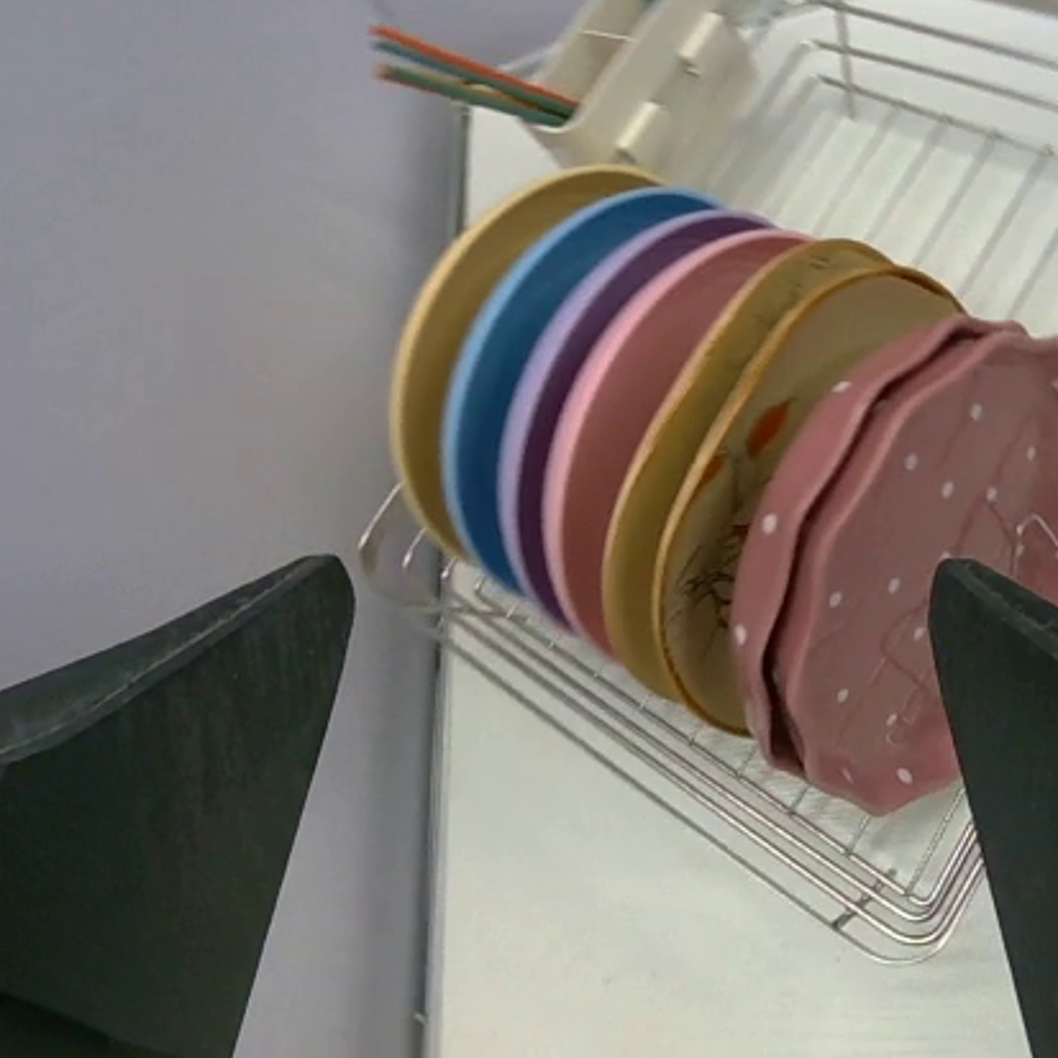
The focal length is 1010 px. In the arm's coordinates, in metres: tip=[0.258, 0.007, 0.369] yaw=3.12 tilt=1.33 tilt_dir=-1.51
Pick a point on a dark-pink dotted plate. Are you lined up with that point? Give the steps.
Dark-pink dotted plate: at (979, 462)
Going straight down, the gripper lands at: (871, 787)
Offset right in the image ≈ 0.054 m
Offset up in the image ≈ 0.107 m
Image right, in the arm's axes = (cos(yaw), sin(yaw)) = (cos(3.12), sin(3.12)) = (-1.000, 0.022)
Image up, in the arm's axes = (-sin(yaw), cos(yaw)) = (-0.022, -1.000)
Move = offset right × image right + offset up × image up = 0.054 × (-1.000, 0.022) + 0.107 × (-0.022, -1.000) = (-0.056, -0.106) m
Goal = tip + move = (0.258, 0.007) + (-0.056, -0.106) = (0.202, -0.099) m
Length of the move = √((-0.056)² + (-0.106)²) = 0.120 m
Lined up (within 0.02 m)? 0.120 ≥ 0.02, so no
